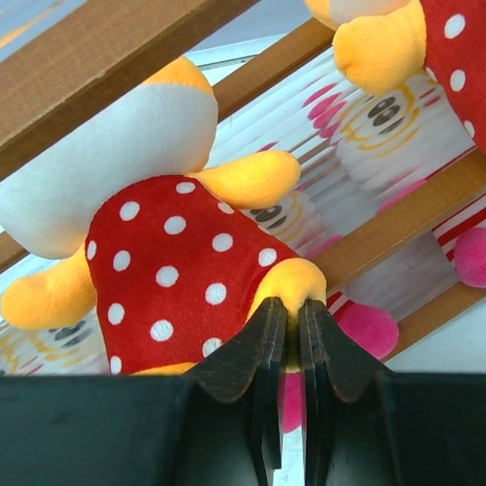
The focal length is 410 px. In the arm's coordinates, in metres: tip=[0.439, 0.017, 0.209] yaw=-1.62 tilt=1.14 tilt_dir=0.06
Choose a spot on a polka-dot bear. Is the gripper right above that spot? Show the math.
Polka-dot bear: pixel (171, 262)
Where the gripper would land: (286, 301)
Gap right in the picture ≈ -0.043 m
Gap up in the picture ≈ 0.015 m
Picture right, in the arm's axes = (cos(yaw), sin(yaw)) = (cos(-1.62), sin(-1.62)) = (-0.049, -0.999)
Picture up, in the arm's axes = (-sin(yaw), cos(yaw)) = (0.999, -0.049)
Move = gap right × picture right + gap up × picture up = -0.043 × (-0.049, -0.999) + 0.015 × (0.999, -0.049) = (0.017, 0.042) m
New position = tip + move = (0.439, 0.017) + (0.017, 0.042) = (0.456, 0.059) m
Length of the move = √(0.017² + 0.042²) = 0.045 m
Lined up (within 0.02 m)? 0.045 ≥ 0.02, so no
